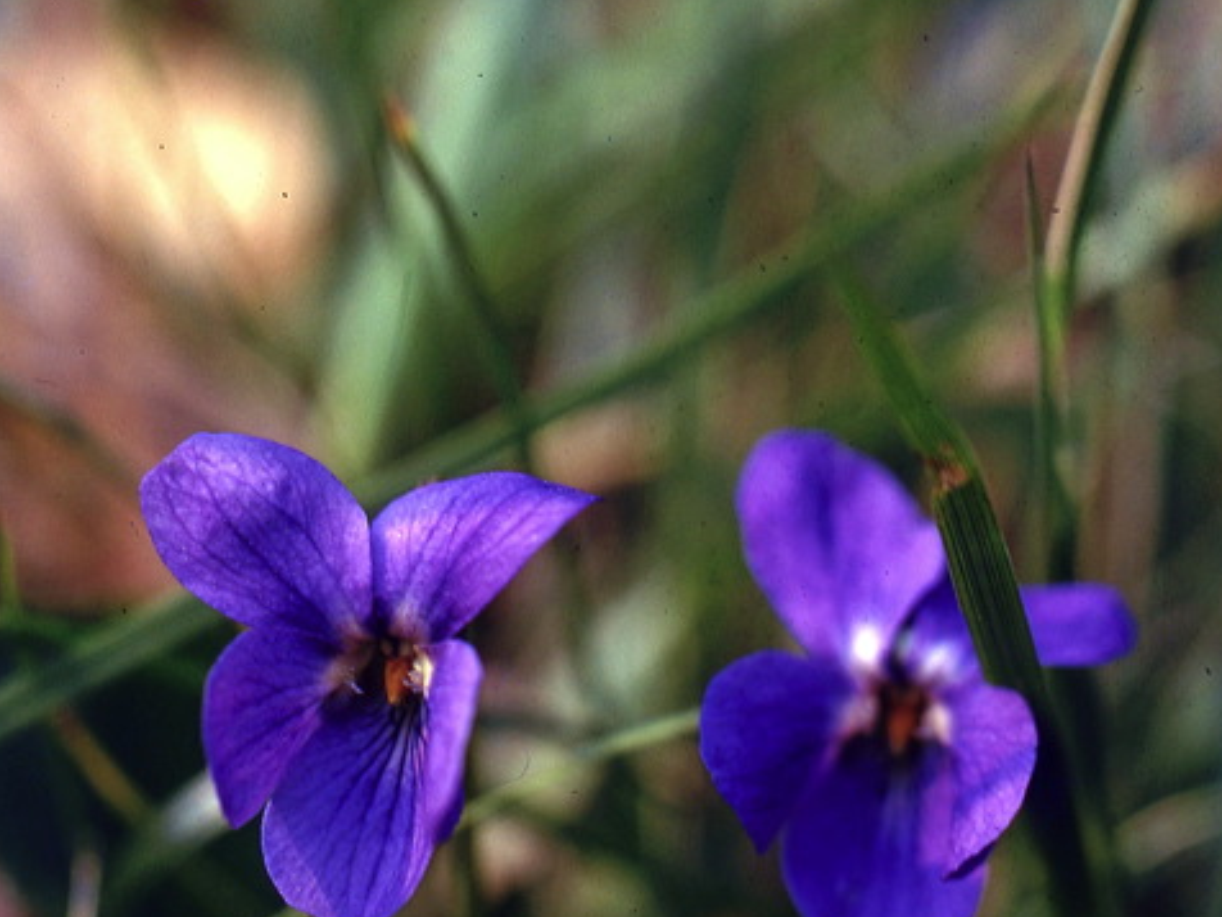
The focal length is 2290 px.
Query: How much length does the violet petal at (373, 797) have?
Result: 12 millimeters
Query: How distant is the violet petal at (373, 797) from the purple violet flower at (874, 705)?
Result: 24 millimeters
